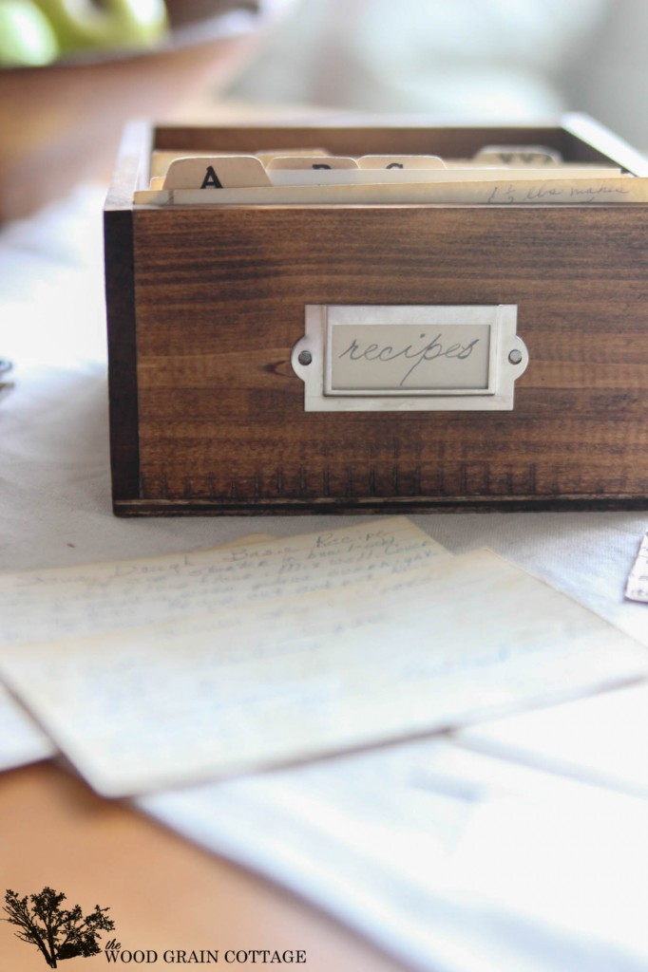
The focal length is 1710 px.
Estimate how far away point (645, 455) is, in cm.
55.0
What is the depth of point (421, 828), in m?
0.41
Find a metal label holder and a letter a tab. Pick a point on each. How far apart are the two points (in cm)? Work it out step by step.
Metal label holder: pixel (409, 357), depth ≈ 52.9 cm
Letter a tab: pixel (216, 172), depth ≈ 51.3 cm
Offset across the image ≈ 8.0 cm
Depth offset = 52.9 − 51.3 = 1.6 cm
Straight-line distance = √(offset across the image² + depth offset²) = √(8.0² + 1.6²) = 8.2 cm
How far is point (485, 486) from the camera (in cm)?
55.0
